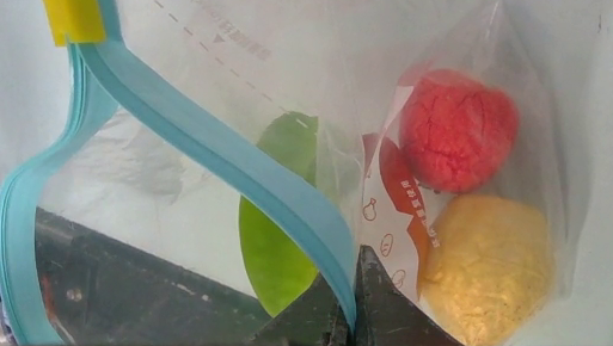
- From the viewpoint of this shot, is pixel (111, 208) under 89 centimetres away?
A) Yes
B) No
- A
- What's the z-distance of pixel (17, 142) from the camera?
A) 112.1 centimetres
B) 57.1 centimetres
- B
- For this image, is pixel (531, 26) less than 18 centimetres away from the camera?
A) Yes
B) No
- B
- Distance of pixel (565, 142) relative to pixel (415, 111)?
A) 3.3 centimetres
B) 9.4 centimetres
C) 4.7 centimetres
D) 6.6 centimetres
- B
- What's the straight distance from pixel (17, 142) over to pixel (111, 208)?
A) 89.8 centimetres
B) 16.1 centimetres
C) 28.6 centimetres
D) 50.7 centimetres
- B
